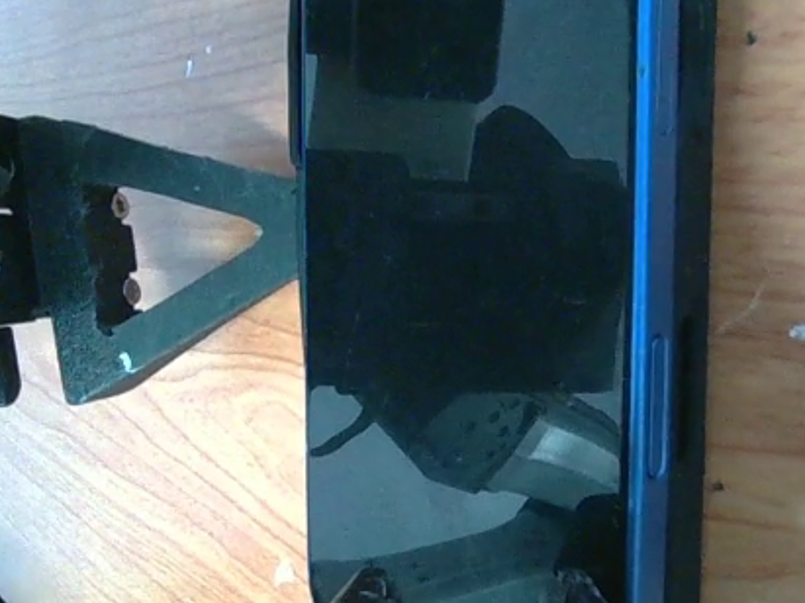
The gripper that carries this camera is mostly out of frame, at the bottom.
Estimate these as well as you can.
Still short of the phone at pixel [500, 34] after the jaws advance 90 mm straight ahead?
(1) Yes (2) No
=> (2)
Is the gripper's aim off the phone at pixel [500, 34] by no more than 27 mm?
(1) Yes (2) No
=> (2)
